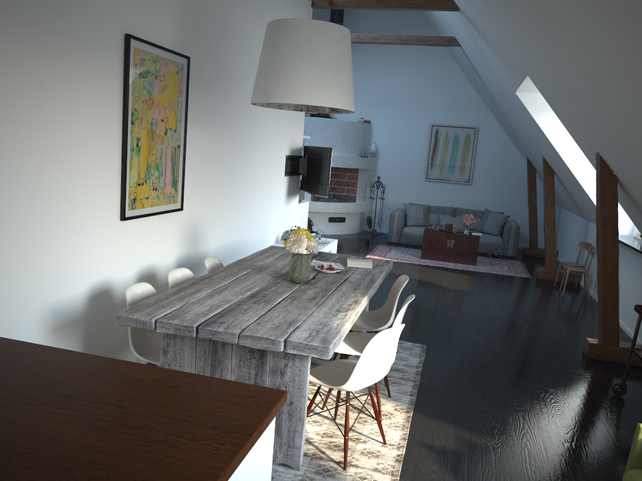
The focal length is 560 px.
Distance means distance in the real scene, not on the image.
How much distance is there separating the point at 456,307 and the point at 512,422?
2.85m

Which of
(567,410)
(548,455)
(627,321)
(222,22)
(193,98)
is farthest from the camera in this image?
(627,321)

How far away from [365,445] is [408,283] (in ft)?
14.5

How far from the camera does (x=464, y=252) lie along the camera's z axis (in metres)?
9.23

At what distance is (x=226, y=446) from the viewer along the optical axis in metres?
1.44

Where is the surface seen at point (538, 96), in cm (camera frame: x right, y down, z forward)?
(269, -178, 687)

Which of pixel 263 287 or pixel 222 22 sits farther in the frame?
pixel 222 22

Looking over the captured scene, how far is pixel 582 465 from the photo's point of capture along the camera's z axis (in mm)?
3244

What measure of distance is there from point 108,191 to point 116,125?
1.37 feet

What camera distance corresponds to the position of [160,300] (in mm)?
3118

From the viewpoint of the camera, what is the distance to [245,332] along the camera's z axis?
272 cm

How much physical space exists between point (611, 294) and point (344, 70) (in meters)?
3.29

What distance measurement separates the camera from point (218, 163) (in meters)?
5.02

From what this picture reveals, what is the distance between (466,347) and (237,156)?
283 centimetres

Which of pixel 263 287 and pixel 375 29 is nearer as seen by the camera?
pixel 263 287

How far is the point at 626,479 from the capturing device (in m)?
2.44

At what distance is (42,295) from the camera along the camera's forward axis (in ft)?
9.98

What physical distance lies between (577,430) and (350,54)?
2873 mm

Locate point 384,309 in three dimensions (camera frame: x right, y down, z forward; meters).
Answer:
(0.50, 0.54, 4.41)

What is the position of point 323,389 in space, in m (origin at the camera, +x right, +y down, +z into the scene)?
(0.02, 1.07, 3.98)

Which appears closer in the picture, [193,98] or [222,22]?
[193,98]

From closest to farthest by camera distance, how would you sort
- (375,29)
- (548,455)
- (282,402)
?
(282,402), (548,455), (375,29)

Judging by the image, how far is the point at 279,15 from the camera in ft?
20.0
